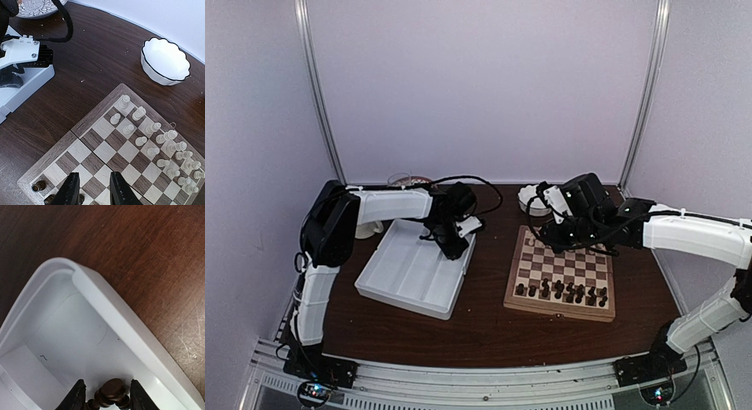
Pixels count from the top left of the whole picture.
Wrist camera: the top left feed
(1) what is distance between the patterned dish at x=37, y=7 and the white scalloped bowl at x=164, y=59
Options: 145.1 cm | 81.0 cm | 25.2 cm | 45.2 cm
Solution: 45.2 cm
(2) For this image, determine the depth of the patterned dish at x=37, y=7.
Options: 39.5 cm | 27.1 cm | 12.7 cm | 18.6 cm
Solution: 39.5 cm
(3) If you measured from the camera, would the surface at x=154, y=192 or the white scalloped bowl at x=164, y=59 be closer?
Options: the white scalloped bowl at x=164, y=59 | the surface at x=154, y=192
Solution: the surface at x=154, y=192
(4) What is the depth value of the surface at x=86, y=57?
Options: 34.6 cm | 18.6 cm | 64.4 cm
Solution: 34.6 cm
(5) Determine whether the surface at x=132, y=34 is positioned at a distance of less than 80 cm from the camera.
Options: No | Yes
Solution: Yes
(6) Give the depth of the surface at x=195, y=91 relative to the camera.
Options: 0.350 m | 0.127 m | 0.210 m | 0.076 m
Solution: 0.350 m
